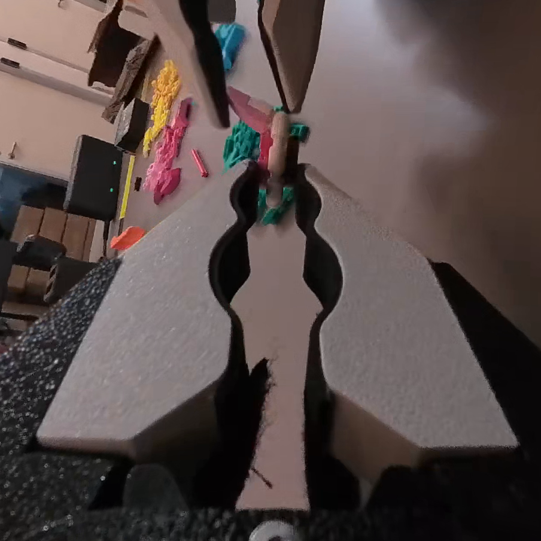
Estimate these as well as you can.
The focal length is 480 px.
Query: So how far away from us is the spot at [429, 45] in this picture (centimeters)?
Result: Around 17 cm
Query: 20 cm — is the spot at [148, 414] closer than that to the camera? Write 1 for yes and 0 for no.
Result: 1
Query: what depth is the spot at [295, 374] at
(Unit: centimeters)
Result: Around 20 cm
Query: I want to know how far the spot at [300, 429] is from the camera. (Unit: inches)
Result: Around 7 in
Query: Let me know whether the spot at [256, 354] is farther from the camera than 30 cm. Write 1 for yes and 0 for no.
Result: 0
